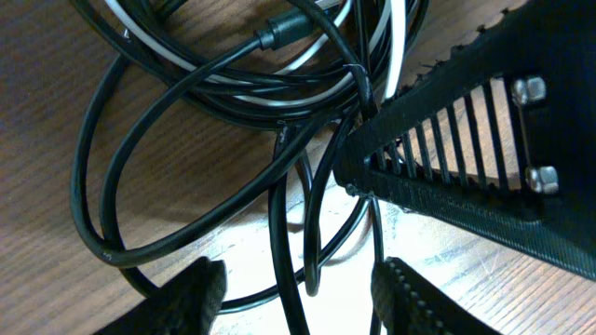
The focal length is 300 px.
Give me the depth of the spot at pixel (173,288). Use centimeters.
Around 7.1 cm.
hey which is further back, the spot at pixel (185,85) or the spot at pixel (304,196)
The spot at pixel (304,196) is further away.
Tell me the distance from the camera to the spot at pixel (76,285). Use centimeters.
Around 12.8 cm.
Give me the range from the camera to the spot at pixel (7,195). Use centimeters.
About 11.8 cm from the camera.
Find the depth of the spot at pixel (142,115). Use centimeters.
The depth is 11.5 cm.
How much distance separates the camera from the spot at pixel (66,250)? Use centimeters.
It's 12.6 cm away.
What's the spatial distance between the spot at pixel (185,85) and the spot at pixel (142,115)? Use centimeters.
That's roughly 2.1 cm.
